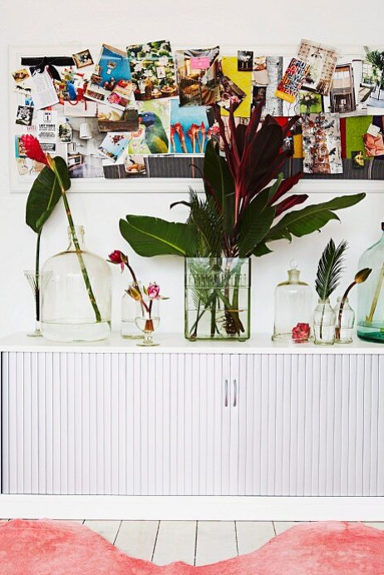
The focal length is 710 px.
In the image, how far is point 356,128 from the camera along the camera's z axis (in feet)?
10.0

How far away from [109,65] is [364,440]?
1887 mm

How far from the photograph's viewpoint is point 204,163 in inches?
108

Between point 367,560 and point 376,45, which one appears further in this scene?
point 376,45

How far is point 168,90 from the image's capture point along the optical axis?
10.0 ft

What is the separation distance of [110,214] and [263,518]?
1413 millimetres

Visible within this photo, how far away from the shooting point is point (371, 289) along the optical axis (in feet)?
9.32

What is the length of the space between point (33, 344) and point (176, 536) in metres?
0.86

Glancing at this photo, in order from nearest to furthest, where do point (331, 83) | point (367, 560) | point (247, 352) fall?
point (367, 560), point (247, 352), point (331, 83)

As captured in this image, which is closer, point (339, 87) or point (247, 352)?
point (247, 352)

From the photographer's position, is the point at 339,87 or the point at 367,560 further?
the point at 339,87

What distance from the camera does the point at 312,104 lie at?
3.06 metres

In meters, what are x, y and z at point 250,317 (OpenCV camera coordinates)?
(0.24, 0.12, 2.92)

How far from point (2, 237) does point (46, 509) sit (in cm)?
120

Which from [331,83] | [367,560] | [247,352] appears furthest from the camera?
[331,83]

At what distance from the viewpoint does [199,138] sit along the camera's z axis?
10.0ft

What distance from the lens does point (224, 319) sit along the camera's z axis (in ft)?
9.02

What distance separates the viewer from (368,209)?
3.09 meters

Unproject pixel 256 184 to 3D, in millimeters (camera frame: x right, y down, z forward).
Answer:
(255, -410, 2787)

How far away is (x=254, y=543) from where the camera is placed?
2.41 m

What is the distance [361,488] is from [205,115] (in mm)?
1647

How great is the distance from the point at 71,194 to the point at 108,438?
110 cm

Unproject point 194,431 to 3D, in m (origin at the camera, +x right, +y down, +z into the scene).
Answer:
(0.01, 0.53, 2.62)
